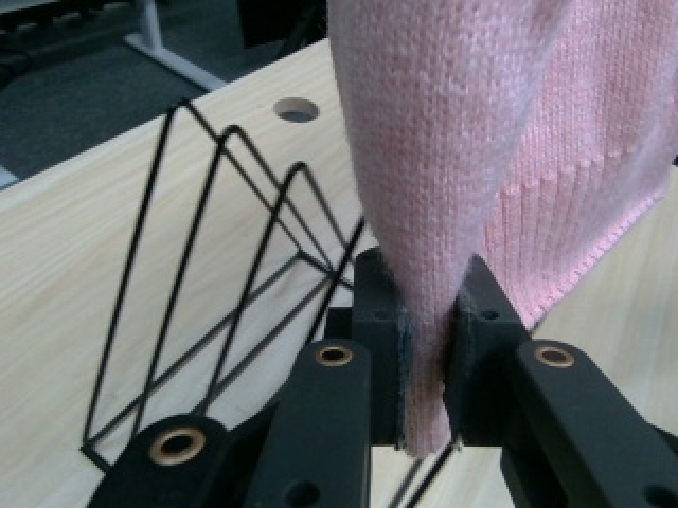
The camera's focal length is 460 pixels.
> How far does the point at 293,229 lie from the point of view of this shot?
A: 9 centimeters B: 19 centimeters C: 39 centimeters
C
> How much distance separates the camera from the point at 509,405?
A: 4 centimeters B: 14 centimeters C: 2 centimeters D: 8 centimeters
D
> Where along the depth axis is the point at 87,367, counting from the camera?
A: 11 centimeters B: 15 centimeters C: 30 centimeters D: 21 centimeters
C
> Give the depth of the point at 246,343 relative to the camera.
A: 32 centimeters B: 119 centimeters C: 50 centimeters D: 77 centimeters
A
> Order the point at 367,413 and the point at 344,187 by distance to the camera: which is closest?
A: the point at 344,187 B: the point at 367,413
B
> Estimate the distance from the camera to the point at 232,24.
A: 215 centimeters B: 426 centimeters C: 847 centimeters
A
